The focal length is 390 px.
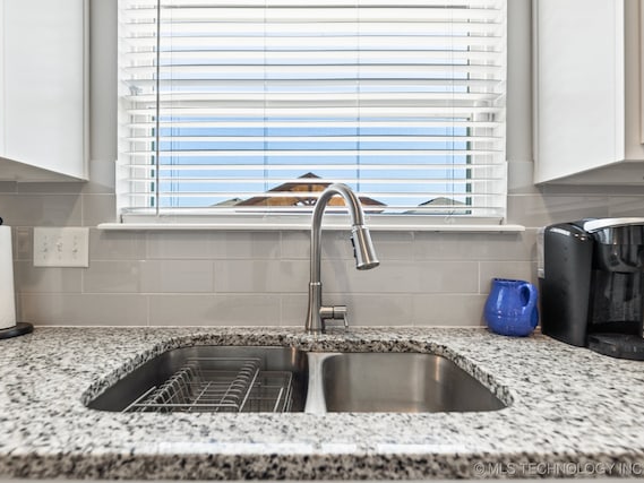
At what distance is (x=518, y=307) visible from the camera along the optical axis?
1.05 metres

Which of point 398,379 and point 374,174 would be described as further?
point 374,174

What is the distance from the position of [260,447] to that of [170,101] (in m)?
1.07

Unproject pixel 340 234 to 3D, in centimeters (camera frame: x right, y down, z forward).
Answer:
(5, -2, 116)

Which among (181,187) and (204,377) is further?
(181,187)

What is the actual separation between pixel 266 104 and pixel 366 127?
0.32 m

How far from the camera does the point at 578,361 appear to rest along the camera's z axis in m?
0.85

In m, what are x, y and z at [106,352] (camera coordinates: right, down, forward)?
(-0.50, 0.26, 0.91)

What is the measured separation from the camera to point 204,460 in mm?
489

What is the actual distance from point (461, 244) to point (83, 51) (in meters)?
1.26

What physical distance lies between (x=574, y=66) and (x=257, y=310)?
106 centimetres

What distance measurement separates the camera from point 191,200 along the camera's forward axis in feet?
4.07

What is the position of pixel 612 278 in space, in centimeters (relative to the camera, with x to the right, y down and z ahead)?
(69, 9, 94)

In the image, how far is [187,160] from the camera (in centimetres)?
123

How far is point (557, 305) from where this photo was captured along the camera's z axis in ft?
3.34

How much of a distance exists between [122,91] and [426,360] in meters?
1.19

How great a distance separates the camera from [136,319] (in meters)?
1.16

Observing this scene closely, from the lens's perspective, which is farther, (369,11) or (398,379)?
(369,11)

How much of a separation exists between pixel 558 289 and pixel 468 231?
277 mm

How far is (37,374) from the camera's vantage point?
750 millimetres

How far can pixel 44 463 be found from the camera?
0.48 meters
